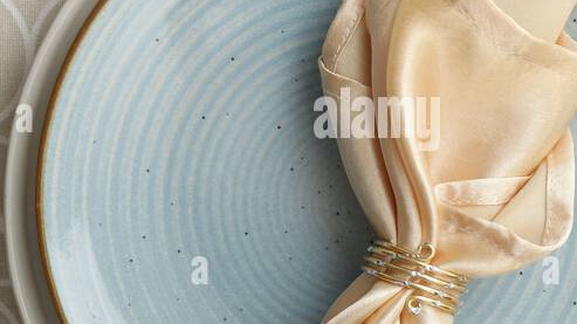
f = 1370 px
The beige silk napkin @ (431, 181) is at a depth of 15.8 inches.
